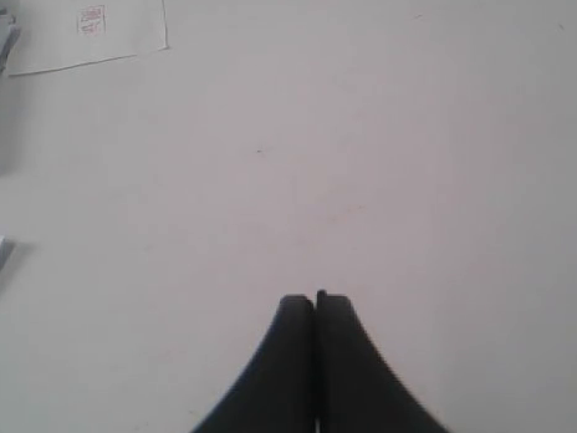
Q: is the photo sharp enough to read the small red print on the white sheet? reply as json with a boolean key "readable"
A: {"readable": false}
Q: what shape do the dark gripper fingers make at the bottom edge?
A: a wedge narrowing upward
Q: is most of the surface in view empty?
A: yes, mostly empty
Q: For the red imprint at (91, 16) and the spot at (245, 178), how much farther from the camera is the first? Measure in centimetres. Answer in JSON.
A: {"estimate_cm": 7.5}
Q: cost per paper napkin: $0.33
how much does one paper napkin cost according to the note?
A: $0.33
